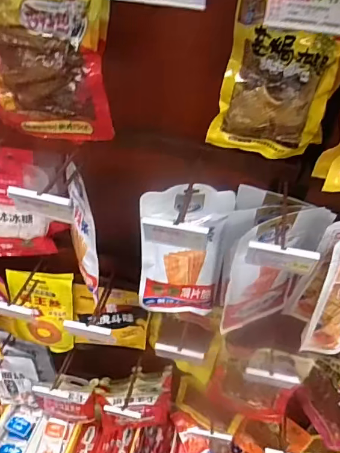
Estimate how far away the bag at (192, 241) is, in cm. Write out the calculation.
Opposite edges: (187, 184), (187, 312)
Actual size ≈ 21.2 cm
Size in pixels = 312 - 184 = 128 px
Focal length ≈ 440 px
Distance from the camera = focal length · actual size / size in pixels = 440 · 21.2 / 128 = 72.9 cm
